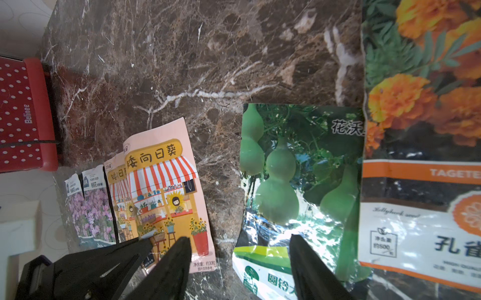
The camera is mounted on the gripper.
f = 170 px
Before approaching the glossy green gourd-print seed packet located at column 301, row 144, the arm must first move 5cm to the right and 3cm up.
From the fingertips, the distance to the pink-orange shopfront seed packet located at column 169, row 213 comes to 16cm.
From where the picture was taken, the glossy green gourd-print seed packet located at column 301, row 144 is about 13cm away.
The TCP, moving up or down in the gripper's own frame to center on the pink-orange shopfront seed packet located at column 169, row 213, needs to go 8cm down.
